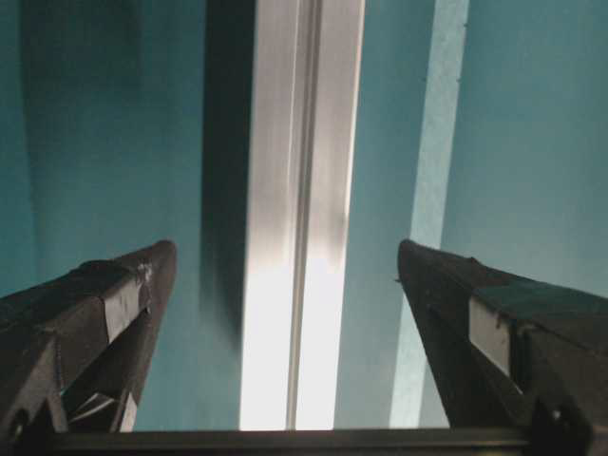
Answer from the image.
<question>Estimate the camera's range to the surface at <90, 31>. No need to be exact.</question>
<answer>Roughly 0.22 metres.</answer>
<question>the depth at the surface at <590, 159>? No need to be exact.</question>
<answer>Depth: 0.22 metres.</answer>
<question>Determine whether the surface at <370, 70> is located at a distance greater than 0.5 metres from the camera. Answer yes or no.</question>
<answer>No.</answer>
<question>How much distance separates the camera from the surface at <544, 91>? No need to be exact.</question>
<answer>Roughly 0.22 metres.</answer>
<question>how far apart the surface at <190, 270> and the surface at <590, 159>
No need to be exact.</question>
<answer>About 0.16 metres.</answer>
